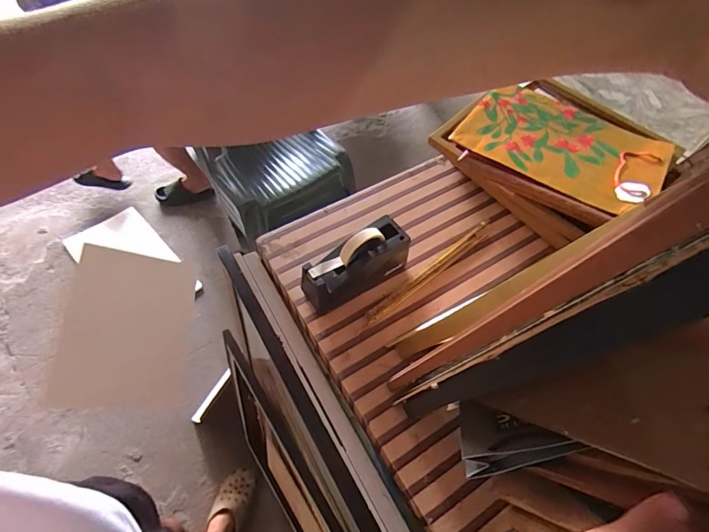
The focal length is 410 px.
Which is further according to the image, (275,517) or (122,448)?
(122,448)

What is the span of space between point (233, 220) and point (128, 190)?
0.838 meters

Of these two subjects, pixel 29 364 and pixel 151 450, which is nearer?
pixel 151 450

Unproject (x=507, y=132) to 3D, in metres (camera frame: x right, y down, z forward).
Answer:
(0.346, -0.303, 0.932)

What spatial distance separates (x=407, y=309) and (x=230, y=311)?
1041 millimetres

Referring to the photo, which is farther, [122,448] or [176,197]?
[176,197]

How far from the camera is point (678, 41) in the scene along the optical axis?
0.457ft

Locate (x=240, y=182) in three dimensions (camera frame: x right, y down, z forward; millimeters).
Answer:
(-364, -268, 1320)

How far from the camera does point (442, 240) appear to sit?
0.863 meters

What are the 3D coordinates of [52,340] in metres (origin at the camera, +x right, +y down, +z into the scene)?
(-1.124, 0.277, 1.533)

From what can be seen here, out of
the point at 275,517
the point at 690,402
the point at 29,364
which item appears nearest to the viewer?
the point at 690,402

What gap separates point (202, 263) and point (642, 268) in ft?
6.065

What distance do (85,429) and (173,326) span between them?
1.410 feet

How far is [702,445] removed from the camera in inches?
13.97

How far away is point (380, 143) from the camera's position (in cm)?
210.4

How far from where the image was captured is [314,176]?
1349 millimetres

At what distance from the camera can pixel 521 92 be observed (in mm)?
998

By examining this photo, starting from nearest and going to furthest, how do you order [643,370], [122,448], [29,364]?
[643,370]
[122,448]
[29,364]

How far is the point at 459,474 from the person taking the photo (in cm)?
61.9

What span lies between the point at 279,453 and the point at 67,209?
1596mm

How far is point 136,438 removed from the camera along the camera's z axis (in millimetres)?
1356

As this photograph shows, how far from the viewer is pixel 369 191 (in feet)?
3.052

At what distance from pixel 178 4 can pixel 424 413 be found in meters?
0.625
